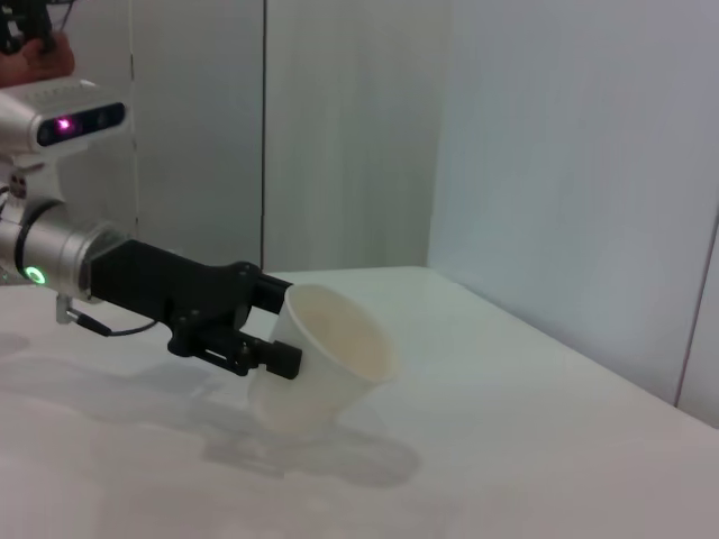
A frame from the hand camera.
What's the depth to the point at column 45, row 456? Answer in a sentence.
The camera is separated from the point at column 45, row 456 by 43.5 cm.
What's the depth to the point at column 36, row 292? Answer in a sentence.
The camera is separated from the point at column 36, row 292 by 72.1 cm.
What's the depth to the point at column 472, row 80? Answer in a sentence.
The camera is separated from the point at column 472, row 80 by 83.6 cm.
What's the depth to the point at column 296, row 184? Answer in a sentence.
The camera is separated from the point at column 296, row 184 by 178.0 cm.
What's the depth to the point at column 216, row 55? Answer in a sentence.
The camera is separated from the point at column 216, row 55 by 180.5 cm.
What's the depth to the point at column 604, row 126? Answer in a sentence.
The camera is separated from the point at column 604, row 126 by 64.7 cm.
